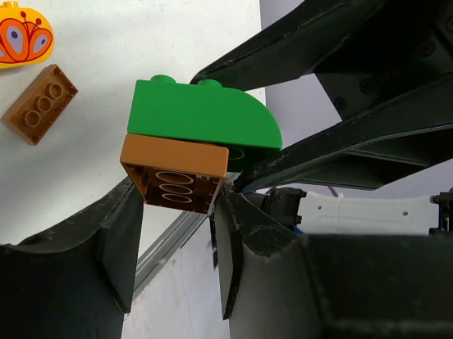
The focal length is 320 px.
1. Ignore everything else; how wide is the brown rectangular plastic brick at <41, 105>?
roughly 3.4 centimeters
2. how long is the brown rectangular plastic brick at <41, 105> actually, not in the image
roughly 6.4 centimeters
